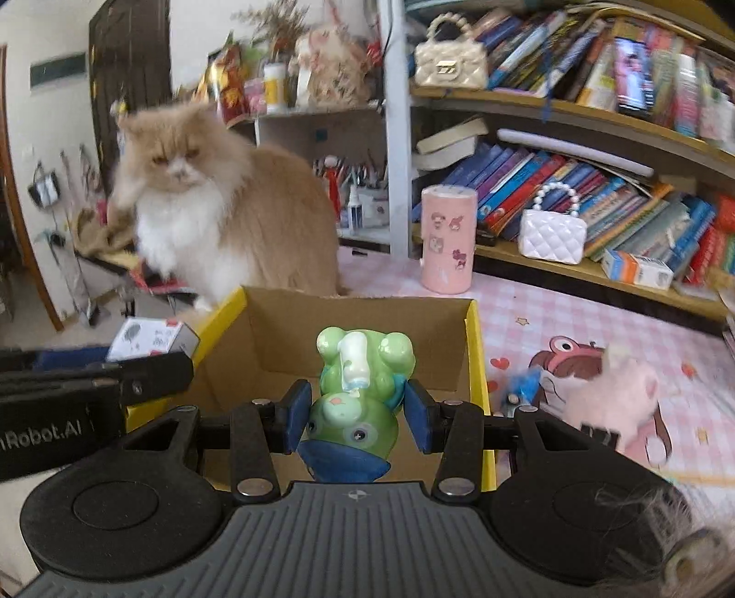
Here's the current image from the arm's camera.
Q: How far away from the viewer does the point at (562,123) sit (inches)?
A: 19.4 in
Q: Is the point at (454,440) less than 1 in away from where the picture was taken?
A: No
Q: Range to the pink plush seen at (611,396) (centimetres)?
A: 23.4 cm
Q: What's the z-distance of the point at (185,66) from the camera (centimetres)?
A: 107.6 cm
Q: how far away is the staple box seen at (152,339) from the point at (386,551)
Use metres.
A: 0.146 m
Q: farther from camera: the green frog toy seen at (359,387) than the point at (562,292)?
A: No
